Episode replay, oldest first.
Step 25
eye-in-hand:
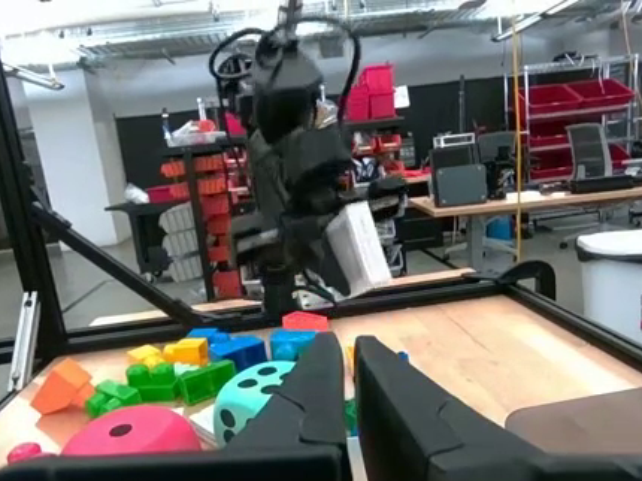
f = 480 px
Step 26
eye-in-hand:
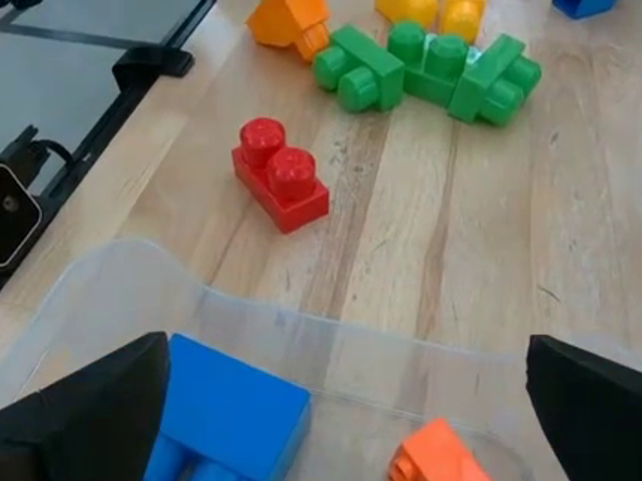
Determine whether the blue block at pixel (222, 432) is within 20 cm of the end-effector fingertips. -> Yes
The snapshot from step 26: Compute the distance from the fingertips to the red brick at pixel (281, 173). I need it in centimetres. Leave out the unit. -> 16.9
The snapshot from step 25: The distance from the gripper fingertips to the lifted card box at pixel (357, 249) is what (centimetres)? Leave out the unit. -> 30.6
